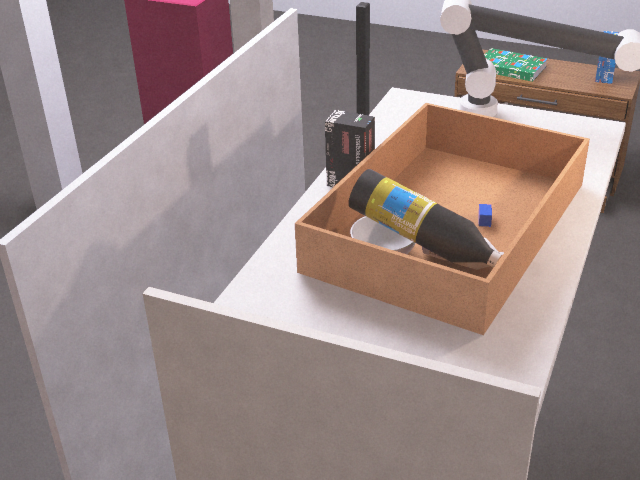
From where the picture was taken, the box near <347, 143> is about 1.95 m away.
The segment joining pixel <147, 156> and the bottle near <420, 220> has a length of 0.63 m.
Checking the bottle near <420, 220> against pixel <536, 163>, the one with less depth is the bottle near <420, 220>.
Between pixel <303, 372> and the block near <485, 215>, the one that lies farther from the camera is the block near <485, 215>.
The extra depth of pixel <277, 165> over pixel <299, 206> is 0.60 m.
